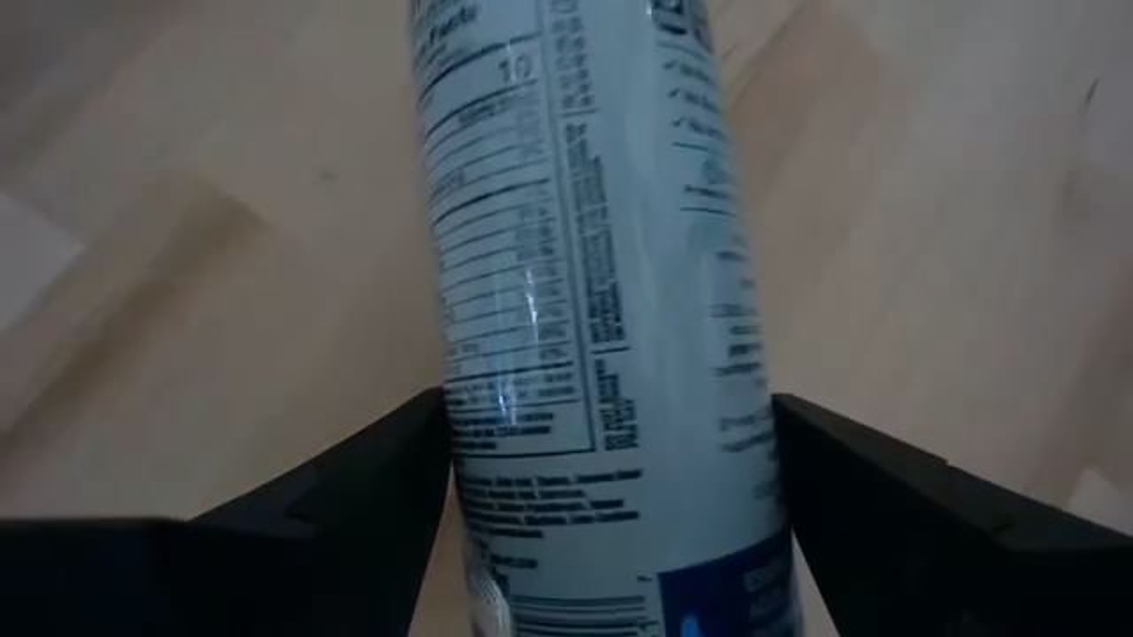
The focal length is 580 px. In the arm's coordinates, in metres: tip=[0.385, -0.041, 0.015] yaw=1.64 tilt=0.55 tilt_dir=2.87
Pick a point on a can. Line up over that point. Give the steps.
Can: at (608, 399)
Where the gripper would land: (623, 424)
Offset right in the picture: about -0.012 m
Offset up in the picture: about 0.004 m
Picture right, in the arm's axes = (cos(yaw), sin(yaw)) = (cos(1.64), sin(1.64)) = (-0.069, 0.998)
Picture up, in the arm's axes = (-sin(yaw), cos(yaw)) = (-0.998, -0.069)
Move = offset right * picture right + offset up * picture up = -0.012 * (-0.069, 0.998) + 0.004 * (-0.998, -0.069) = (-0.003, -0.012) m
Goal = tip + move = (0.385, -0.041) + (-0.003, -0.012) = (0.382, -0.053) m
Length of the move = sqrt((-0.003)^2 + (-0.012)^2) = 0.012 m
Lined up before the move (within 0.02 m)? 0.012 < 0.02, so yes
